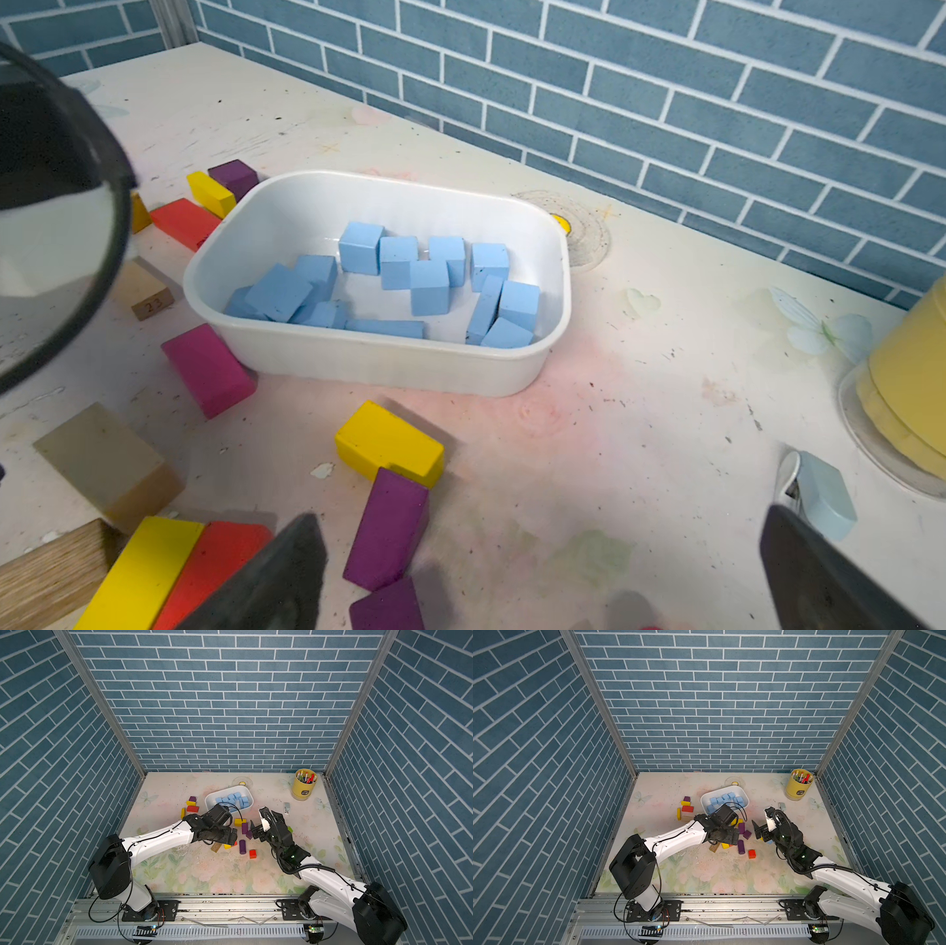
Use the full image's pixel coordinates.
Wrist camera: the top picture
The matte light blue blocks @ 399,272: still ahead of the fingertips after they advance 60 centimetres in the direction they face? no
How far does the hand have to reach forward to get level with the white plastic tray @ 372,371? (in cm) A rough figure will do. 18 centimetres
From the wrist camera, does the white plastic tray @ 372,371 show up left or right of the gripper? left
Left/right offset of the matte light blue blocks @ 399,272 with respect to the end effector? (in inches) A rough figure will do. left: 4 inches
